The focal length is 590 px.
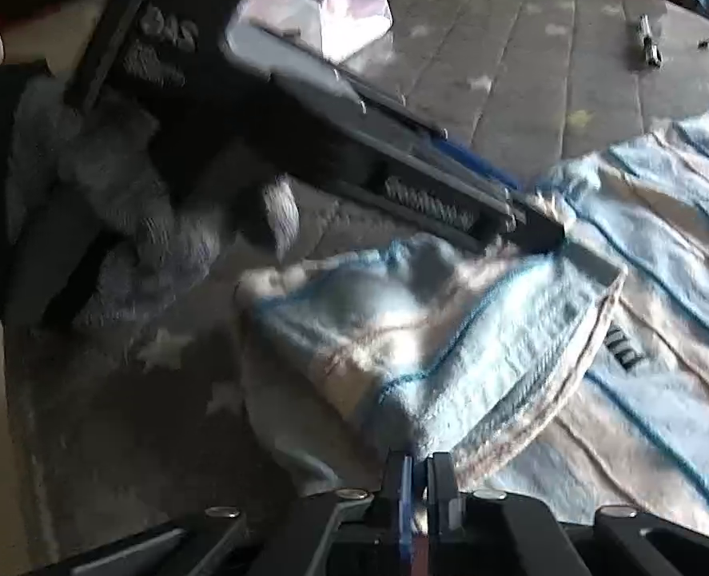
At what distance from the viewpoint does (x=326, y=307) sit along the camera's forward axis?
0.215m

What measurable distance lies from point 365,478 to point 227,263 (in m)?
0.150

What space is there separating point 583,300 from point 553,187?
0.295ft

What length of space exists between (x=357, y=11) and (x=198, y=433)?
38.0cm

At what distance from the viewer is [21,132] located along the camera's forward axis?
0.185m

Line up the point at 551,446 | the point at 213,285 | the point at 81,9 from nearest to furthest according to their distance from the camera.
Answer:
the point at 551,446 → the point at 213,285 → the point at 81,9

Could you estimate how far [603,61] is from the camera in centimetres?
43.4

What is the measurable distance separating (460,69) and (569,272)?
0.843ft

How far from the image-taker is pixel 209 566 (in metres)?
0.076

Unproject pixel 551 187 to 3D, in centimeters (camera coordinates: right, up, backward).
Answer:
(9.8, 5.2, -28.4)

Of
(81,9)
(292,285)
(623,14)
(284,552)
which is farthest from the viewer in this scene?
(81,9)

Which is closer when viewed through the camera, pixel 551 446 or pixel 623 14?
pixel 551 446

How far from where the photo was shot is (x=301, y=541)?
0.083 meters

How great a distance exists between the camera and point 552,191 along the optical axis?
282mm

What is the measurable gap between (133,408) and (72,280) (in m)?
0.055

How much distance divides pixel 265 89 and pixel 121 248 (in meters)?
0.080

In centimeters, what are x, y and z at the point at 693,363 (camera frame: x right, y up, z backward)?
(13.6, -2.9, -21.0)

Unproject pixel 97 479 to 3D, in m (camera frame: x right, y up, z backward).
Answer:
(-0.097, -0.069, -0.198)

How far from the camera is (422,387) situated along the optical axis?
170 mm

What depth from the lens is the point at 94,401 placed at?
225 mm

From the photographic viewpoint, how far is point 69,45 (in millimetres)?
2938

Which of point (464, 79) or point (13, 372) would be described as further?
point (464, 79)

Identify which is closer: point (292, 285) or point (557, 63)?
point (292, 285)
